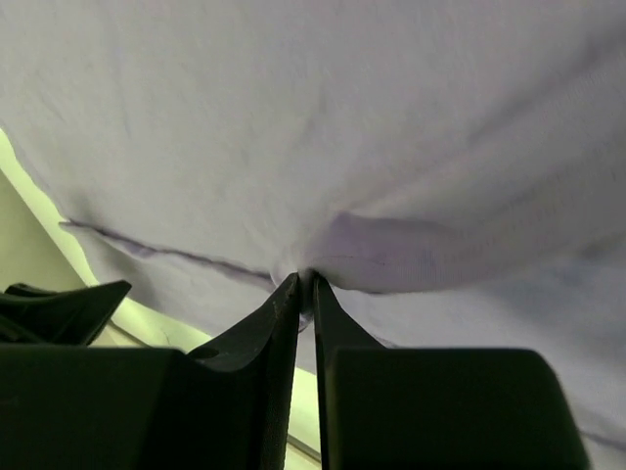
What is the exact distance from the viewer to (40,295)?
399 millimetres

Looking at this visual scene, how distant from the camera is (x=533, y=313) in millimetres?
140

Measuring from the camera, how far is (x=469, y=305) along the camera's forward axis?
15.6 cm

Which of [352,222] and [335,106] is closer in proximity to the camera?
[335,106]

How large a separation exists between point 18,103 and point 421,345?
420 millimetres

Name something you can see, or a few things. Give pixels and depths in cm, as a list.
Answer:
- lavender t-shirt (411,126): 13.0 cm

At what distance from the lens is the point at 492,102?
0.361ft

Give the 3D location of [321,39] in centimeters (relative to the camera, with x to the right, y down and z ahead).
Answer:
(0.0, -6.7, 13.4)

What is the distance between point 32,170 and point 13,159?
61 mm

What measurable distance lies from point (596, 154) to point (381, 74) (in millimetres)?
67

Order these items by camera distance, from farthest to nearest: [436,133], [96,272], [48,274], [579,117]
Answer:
[48,274] > [96,272] > [436,133] > [579,117]

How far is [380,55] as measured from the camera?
12.4 cm

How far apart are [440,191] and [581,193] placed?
4.2cm

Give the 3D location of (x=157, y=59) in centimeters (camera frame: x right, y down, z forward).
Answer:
(-8.4, -8.9, 19.5)

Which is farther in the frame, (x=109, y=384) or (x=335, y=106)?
(x=335, y=106)

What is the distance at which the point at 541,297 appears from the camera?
135mm

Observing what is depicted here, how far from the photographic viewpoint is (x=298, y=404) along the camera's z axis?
1.144 feet

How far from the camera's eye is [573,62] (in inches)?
3.72
